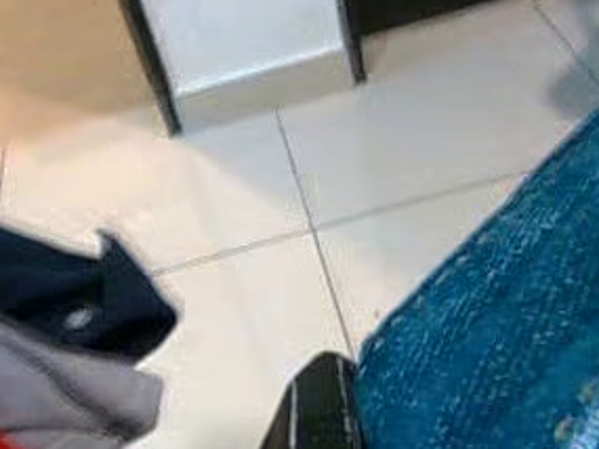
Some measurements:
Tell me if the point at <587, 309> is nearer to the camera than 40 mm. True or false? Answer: False.
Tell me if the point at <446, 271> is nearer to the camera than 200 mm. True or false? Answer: True.
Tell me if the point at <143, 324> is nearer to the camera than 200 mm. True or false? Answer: False.
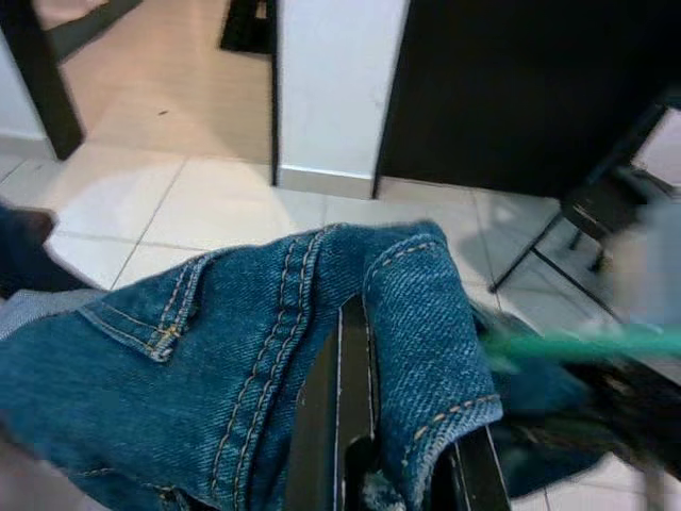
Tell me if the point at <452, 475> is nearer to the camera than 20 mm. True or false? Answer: False.
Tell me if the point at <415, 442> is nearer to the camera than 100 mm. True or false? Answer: True.
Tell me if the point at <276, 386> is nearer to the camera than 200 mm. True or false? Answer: True.
